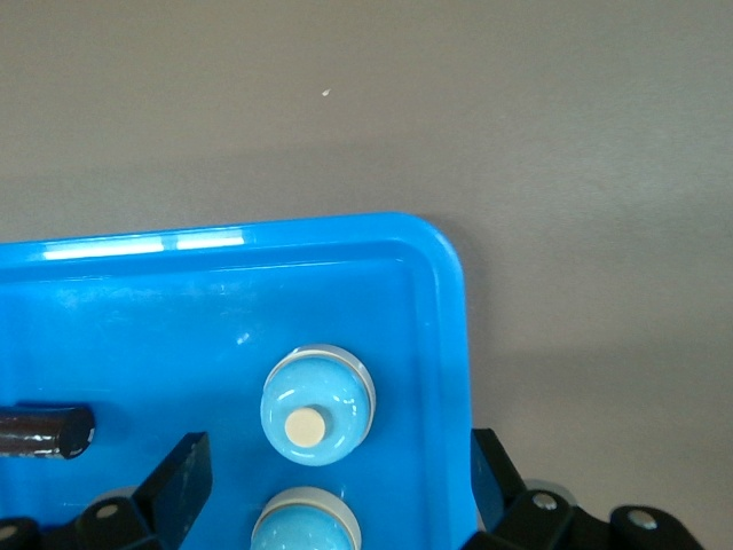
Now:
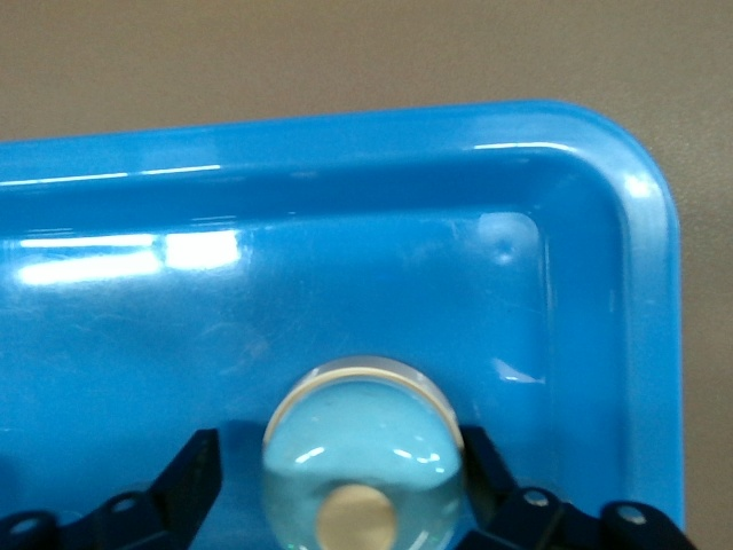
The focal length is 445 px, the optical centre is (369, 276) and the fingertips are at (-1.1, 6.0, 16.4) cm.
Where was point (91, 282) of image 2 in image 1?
[158, 303]
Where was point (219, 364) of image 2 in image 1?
[238, 346]
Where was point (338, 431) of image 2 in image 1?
[300, 383]
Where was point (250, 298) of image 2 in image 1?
[252, 311]
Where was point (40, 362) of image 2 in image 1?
[131, 348]
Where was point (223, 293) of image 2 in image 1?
[237, 308]
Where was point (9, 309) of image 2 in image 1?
[113, 319]
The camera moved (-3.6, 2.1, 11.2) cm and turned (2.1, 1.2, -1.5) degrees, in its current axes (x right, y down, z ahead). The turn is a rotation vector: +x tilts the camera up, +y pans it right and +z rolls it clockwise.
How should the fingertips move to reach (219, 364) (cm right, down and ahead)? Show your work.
In image 1: (238, 346)
Lens distortion: small
With the camera's turn undone = (238, 346) rotated by (-2.1, -1.2, 1.5) degrees = (225, 360)
Shift in x = 225 - 219 = 6 px, too small to triangulate
Depth ~ 15.2 cm
Right of the camera = (x - centre x) * depth / focal length = (219 - 369) * 15.2 / 445 = -5.1 cm
Down from the camera = (y - centre y) * depth / focal length = (364 - 276) * 15.2 / 445 = 3.0 cm
From the fingertips = (right, down, depth) - fingertips = (-5.1, 3.0, 15.2) - (-1.1, 6.0, 16.4) = (-4.0, -3.0, -1.2) cm
Would closing now pinch that exact spot? no
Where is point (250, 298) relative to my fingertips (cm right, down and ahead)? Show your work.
In image 1: (252, 311)
Lens distortion: small, but the parallax is too slight for a reliable depth
Depth ~ 15.0 cm
Right of the camera = (x - centre x) * depth / focal length = (250 - 369) * 15.0 / 445 = -4.0 cm
Down from the camera = (y - centre y) * depth / focal length = (298 - 276) * 15.0 / 445 = 0.7 cm
From the fingertips = (right, down, depth) - fingertips = (-4.0, 0.7, 15.0) - (-1.1, 6.0, 16.4) = (-2.9, -5.3, -1.4) cm
Would closing now pinch that exact spot? no
